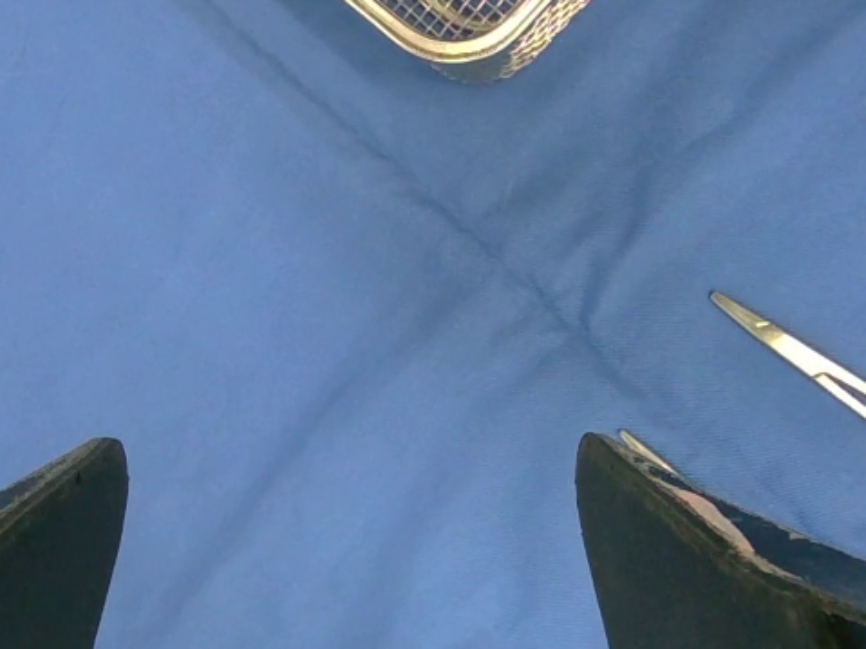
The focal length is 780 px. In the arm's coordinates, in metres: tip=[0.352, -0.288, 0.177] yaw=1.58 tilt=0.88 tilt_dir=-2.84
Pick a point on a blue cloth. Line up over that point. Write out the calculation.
Blue cloth: at (65, 197)
Spot straight below the gripper: (485, 383)
Offset right in the image ≈ -0.186 m
Offset up in the image ≈ 0.080 m
Image right, in the arm's axes = (cos(yaw), sin(yaw)) = (cos(1.58), sin(1.58)) = (-0.009, 1.000)
Image up, in the arm's axes = (-sin(yaw), cos(yaw)) = (-1.000, -0.009)
Move = offset right · image right + offset up · image up = -0.186 · (-0.009, 1.000) + 0.080 · (-1.000, -0.009) = (-0.078, -0.187) m
Goal = tip + move = (0.352, -0.288) + (-0.078, -0.187) = (0.274, -0.475) m
Length of the move = √((-0.078)² + (-0.187)²) = 0.203 m
Lined up already (within 0.02 m)? 0.203 ≥ 0.02, so no
